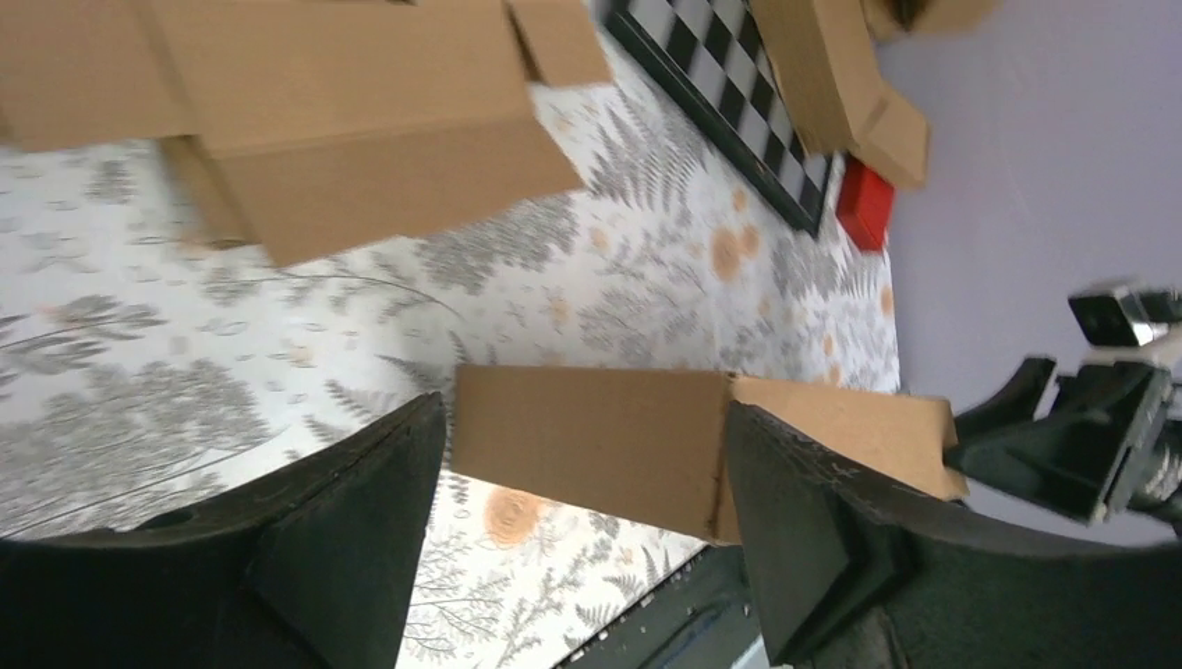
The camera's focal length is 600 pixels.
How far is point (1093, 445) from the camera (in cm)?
34.5
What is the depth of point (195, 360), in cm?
25.5
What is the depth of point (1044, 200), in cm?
67.0
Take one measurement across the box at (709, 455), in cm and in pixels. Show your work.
True size ≈ 6.0 cm
Edge pixels: (705, 539), (714, 372)
Size in pixels = √((714 - 705)² + (539 - 372)²) = 167 px
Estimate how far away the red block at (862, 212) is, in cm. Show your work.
True size ≈ 8.5 cm
Edge pixels: (856, 245), (871, 170)
Size in pixels = √((871 - 856)² + (245 - 170)²) = 76 px
Depth = focal length × true size / size in pixels = 600 × 8.5 / 76 = 67.1 cm
